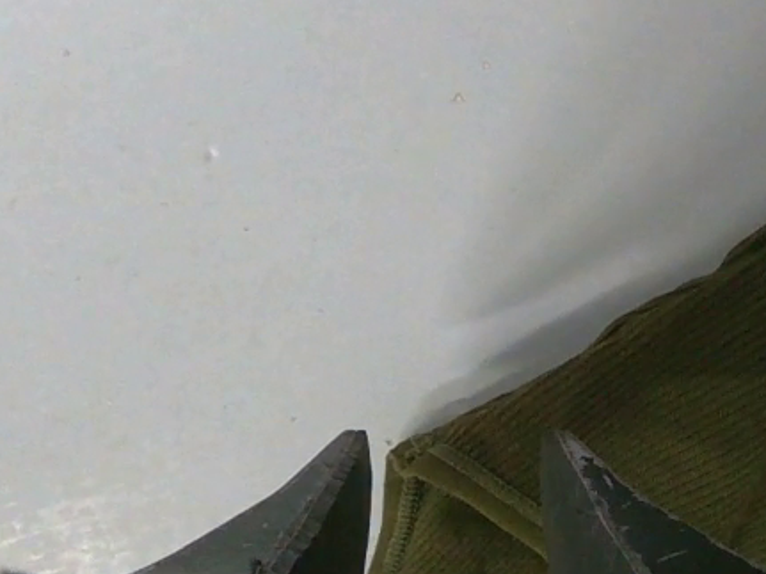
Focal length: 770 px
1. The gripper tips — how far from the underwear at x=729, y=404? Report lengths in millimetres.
61 millimeters in a straight line.
